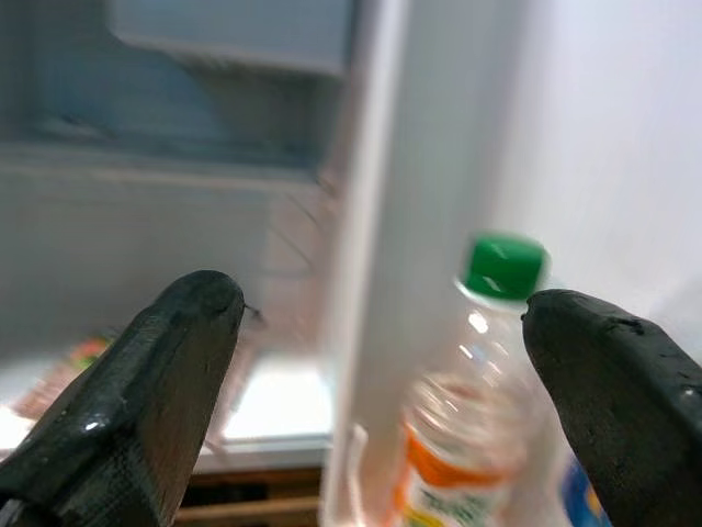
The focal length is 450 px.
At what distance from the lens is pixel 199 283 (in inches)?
3.40

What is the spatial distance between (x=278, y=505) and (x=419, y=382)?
23.6 centimetres

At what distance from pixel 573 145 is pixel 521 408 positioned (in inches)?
4.05

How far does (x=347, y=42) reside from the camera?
0.351 meters

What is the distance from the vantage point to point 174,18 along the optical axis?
32.7 cm

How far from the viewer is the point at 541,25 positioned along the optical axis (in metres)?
0.172

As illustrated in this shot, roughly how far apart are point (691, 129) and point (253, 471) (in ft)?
1.203

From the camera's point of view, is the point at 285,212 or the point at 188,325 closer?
the point at 188,325

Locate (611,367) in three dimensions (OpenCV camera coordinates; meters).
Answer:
(0.042, 0.017, 0.071)

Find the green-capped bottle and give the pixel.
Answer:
(472, 384)

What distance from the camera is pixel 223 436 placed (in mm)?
360

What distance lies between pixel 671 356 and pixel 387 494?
7.18 inches

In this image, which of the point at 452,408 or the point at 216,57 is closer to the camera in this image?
the point at 452,408

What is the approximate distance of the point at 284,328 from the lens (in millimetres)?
515

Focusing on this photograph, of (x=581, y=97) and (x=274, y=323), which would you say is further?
(x=274, y=323)

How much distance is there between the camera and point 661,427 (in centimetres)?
6.1

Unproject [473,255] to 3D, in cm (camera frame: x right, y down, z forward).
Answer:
(4.2, -0.1, 15.2)

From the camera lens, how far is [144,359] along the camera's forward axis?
6.3cm
